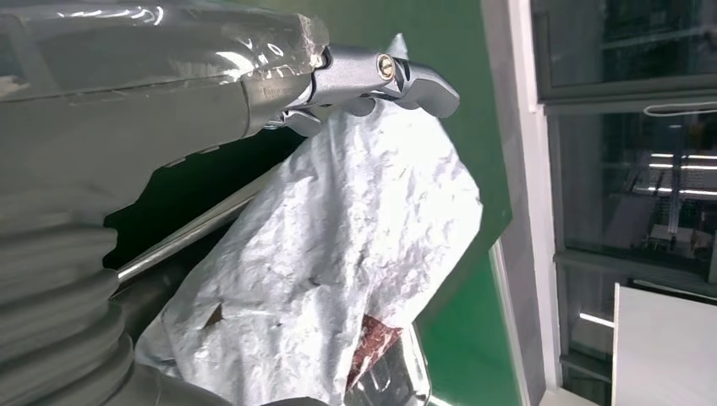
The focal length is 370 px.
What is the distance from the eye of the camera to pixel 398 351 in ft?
1.28
